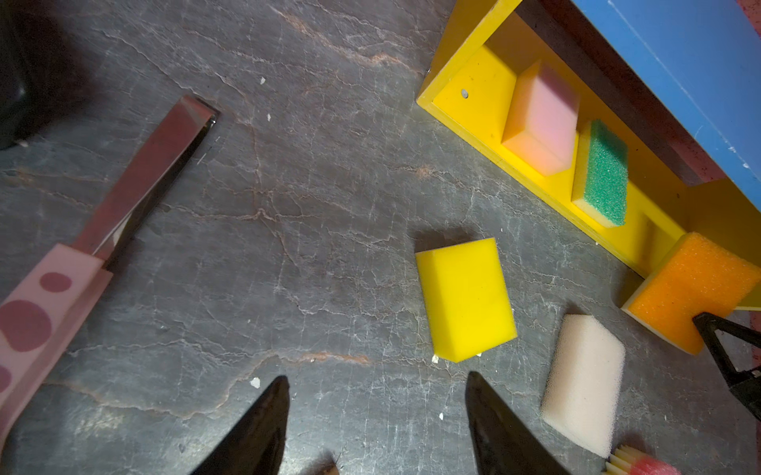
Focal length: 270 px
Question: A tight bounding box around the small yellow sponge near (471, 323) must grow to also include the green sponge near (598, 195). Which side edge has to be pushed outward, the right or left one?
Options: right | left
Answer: right

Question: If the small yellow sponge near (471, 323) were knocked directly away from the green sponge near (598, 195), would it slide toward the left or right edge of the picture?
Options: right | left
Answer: left

